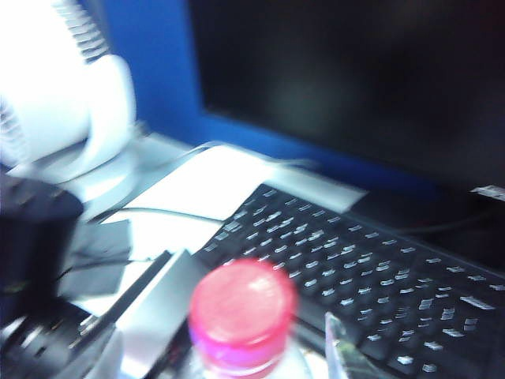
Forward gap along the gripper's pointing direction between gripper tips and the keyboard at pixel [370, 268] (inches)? About 8.2in.
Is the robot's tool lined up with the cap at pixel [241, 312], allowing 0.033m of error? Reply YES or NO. YES.
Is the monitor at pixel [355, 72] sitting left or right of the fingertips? Right.
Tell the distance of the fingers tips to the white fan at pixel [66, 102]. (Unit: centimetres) About 44.1cm.
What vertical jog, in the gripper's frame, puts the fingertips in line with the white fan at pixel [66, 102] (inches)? 2.4in down.
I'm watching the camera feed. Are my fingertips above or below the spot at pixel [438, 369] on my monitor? Above.
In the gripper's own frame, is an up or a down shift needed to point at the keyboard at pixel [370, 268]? Down.
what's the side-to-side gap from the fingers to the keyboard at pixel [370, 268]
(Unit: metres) 0.119m right.
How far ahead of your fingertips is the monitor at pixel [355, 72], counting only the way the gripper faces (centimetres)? About 23.6cm.
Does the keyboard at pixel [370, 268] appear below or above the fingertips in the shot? Above.
